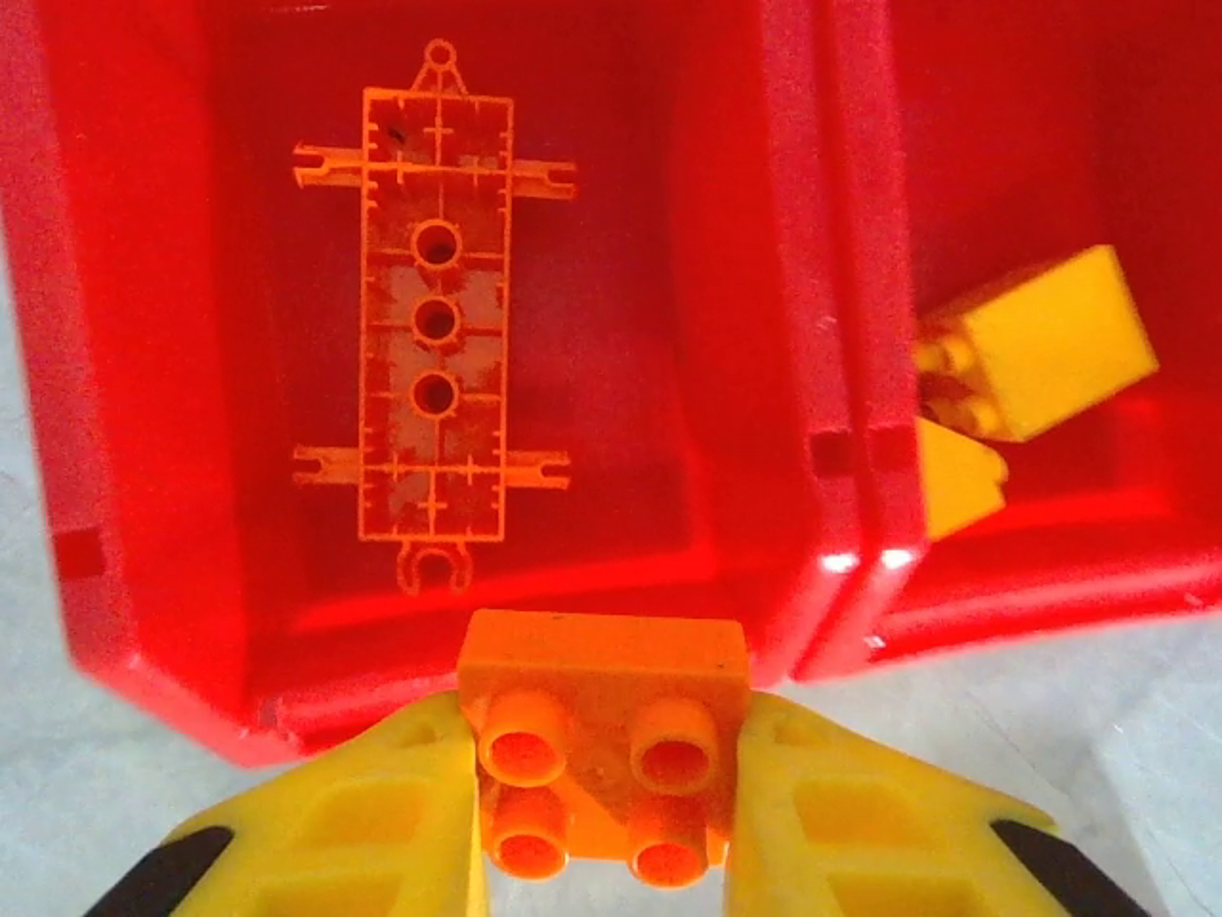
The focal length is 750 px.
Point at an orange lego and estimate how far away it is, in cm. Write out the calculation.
Location: (434, 170)
Edge pixels: (434, 41), (434, 556)
Size in pixels = 556 - 41 = 515 px
Real size ~ 11.2 cm
Distance = focal length * real size / size in pixels = 750 * 11.2 / 515 = 16.3 cm
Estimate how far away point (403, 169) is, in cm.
15.7
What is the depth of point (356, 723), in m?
0.151
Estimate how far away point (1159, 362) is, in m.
0.185
